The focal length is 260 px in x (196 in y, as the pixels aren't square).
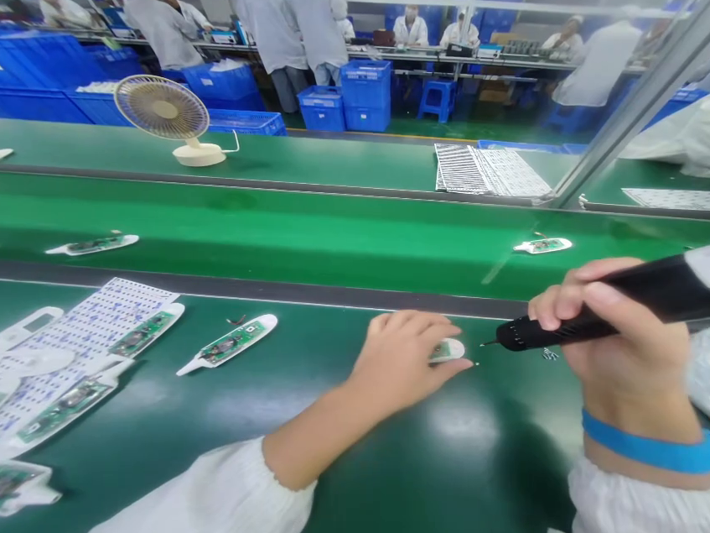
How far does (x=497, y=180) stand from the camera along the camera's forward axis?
585mm

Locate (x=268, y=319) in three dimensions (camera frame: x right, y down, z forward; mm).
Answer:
(-111, 91, 380)

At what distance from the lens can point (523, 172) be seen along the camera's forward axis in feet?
2.006

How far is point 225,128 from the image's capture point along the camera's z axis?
187.3 cm

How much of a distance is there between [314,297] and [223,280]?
15.3cm

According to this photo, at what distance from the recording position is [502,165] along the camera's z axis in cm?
64.5

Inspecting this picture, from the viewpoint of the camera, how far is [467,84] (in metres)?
2.969

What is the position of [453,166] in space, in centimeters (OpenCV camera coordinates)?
(26.0, -35.0, 62.5)

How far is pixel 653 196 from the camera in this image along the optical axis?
1.692ft

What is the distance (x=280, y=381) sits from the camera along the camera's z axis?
1.123 ft

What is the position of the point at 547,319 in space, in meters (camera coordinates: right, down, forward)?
(0.140, 0.051, 0.172)

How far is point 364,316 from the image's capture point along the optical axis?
1.244 ft

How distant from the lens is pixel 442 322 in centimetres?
29.7
